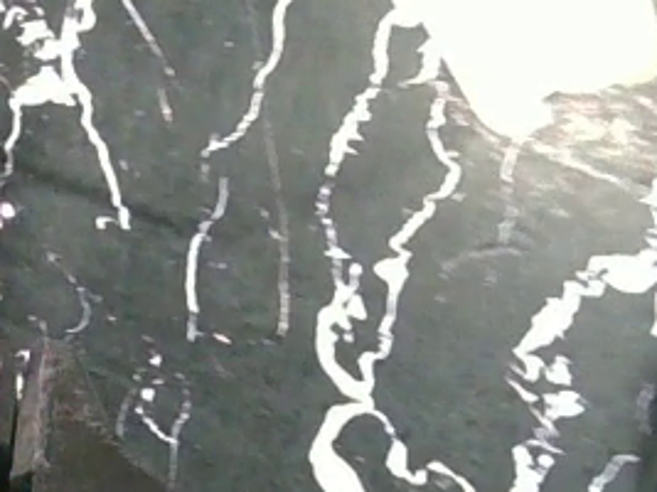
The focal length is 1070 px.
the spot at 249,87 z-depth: 28.5 cm
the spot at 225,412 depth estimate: 32.7 cm
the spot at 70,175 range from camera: 31.4 cm
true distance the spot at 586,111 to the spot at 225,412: 13.7 cm
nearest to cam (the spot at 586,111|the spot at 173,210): The spot at 586,111
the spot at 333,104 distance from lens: 27.9 cm
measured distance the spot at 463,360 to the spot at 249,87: 9.1 cm
